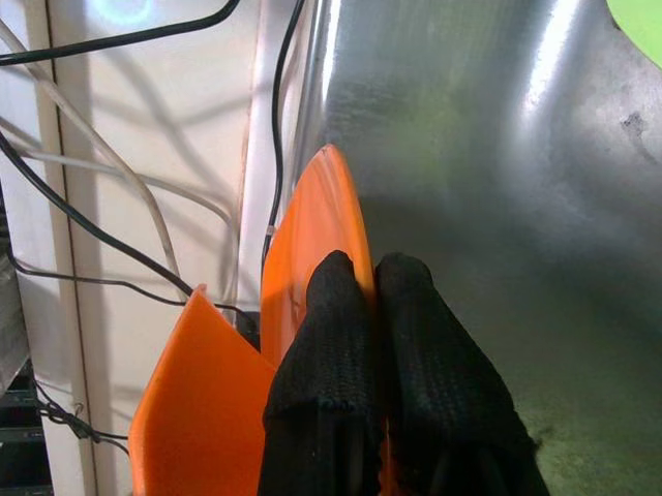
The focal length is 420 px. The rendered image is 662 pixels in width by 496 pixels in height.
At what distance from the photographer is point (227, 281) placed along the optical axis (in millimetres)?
471

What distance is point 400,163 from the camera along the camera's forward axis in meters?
0.291

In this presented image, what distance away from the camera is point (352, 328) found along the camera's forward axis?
0.228 feet

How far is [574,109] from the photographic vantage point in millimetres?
283

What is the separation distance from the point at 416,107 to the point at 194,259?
0.279 meters

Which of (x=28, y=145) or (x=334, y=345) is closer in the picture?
(x=334, y=345)

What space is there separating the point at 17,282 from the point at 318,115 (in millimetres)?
326

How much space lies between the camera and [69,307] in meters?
0.424

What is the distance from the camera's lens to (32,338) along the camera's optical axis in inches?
16.42

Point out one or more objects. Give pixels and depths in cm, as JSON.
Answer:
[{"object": "smooth orange plastic plate", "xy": [309, 248], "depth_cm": 16.9}]

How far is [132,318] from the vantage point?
460 millimetres

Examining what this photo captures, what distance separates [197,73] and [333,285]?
0.356 metres

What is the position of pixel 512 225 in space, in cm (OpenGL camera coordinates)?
(11.8, 1.5, -27.7)

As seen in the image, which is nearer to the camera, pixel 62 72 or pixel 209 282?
pixel 62 72

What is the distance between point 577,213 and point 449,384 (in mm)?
253

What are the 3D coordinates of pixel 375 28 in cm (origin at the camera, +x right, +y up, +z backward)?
(2.9, 15.0, -28.4)

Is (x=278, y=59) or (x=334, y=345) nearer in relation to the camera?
(x=334, y=345)

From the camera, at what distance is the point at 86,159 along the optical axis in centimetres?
37.8
